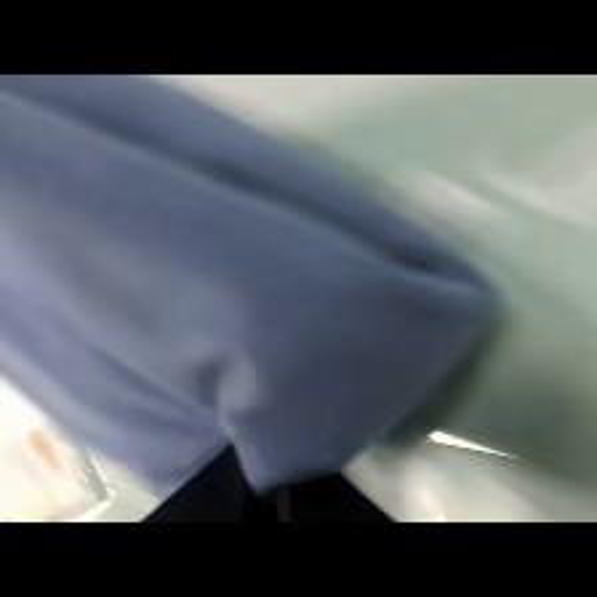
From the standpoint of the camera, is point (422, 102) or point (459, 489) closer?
point (422, 102)

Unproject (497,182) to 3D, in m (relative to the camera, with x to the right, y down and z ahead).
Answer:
(0.040, -0.025, 0.103)

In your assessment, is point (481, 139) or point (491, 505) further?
point (491, 505)

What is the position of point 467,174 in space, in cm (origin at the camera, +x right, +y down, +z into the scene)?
(3.6, -2.7, 10.7)

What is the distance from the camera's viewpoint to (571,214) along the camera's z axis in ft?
0.325

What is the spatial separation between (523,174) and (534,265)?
17mm

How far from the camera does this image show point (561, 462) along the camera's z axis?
0.125 metres

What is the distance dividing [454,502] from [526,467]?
1.03 inches

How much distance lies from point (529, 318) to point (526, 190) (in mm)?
26

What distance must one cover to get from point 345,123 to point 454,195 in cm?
2.7

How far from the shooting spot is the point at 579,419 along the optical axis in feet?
0.386

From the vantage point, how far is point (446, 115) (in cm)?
10.4

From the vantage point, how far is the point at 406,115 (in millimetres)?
110

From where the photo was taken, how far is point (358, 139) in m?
0.123

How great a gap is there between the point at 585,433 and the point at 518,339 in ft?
0.071

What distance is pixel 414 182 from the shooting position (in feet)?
0.389

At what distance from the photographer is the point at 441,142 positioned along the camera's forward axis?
108mm

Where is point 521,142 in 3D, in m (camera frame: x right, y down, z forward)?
(0.041, -0.030, 0.097)

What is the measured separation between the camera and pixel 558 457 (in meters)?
0.125

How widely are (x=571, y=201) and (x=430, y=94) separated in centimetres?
2.9
